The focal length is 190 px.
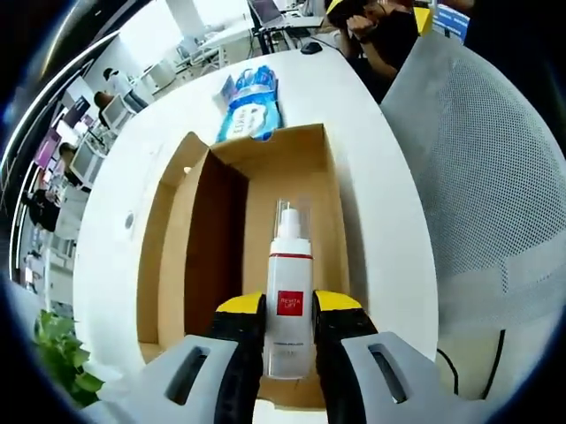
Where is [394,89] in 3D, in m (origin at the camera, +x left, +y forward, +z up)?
(-0.209, 0.271, 0.239)

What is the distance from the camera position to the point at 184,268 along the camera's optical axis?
0.16m

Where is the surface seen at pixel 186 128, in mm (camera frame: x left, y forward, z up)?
(286, 424, 225)

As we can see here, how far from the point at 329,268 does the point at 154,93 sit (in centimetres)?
501.5

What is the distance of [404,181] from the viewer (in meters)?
0.25

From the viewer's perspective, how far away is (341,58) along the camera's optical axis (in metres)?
0.45

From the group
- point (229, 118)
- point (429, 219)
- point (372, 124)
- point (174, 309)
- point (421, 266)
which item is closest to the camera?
point (174, 309)

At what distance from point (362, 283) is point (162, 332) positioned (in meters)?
0.30

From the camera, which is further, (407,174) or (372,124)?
(372,124)

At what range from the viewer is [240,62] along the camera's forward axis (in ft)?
1.91

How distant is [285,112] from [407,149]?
0.841 feet

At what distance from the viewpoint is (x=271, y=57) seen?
0.54 metres

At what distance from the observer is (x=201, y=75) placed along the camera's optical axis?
2.52m

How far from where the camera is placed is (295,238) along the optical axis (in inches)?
4.67

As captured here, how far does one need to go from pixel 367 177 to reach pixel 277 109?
0.20 meters

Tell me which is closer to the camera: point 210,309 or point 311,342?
point 311,342

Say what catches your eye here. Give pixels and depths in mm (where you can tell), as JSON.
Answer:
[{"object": "open brown shoe box", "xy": [327, 159]}, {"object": "white pump bottle", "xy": [288, 296], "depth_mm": 100}, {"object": "grey mesh chair", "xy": [495, 203]}]

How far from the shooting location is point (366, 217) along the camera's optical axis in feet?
0.78
